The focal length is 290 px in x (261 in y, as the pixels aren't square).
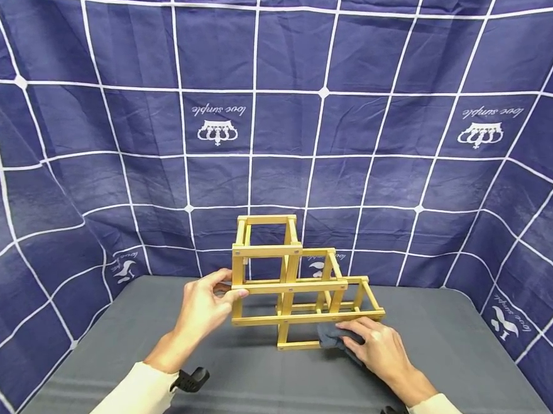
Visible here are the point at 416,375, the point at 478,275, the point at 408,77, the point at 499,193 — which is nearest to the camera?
the point at 416,375

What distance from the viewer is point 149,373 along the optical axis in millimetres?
417

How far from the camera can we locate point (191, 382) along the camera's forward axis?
1.496 feet

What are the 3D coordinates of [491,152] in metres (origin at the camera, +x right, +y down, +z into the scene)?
(0.496, -0.139, 0.638)

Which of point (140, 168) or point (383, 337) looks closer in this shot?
point (383, 337)

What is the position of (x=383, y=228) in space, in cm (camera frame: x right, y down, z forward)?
(30.0, 6.7, 78.9)

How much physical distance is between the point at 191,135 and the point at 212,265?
0.455 metres

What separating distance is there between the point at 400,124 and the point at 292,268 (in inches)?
17.75

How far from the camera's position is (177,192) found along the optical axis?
28.65 inches

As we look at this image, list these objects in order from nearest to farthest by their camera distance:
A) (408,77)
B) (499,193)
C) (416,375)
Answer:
1. (416,375)
2. (408,77)
3. (499,193)

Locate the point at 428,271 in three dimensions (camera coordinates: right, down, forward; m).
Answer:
(0.455, 0.214, 0.833)

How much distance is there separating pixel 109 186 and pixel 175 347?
0.480 meters

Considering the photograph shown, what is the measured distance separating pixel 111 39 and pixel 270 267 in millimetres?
718

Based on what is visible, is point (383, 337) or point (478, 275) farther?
point (478, 275)

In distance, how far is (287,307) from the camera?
1.992 ft

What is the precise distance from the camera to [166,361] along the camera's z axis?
0.427 meters

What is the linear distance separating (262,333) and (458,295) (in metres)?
0.576

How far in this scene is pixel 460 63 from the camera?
593 millimetres

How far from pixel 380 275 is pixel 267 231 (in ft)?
1.262

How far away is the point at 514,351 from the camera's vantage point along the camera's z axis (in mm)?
625

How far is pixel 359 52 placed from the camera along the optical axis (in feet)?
1.924

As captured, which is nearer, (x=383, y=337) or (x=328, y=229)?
(x=383, y=337)

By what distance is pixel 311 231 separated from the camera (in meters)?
0.796
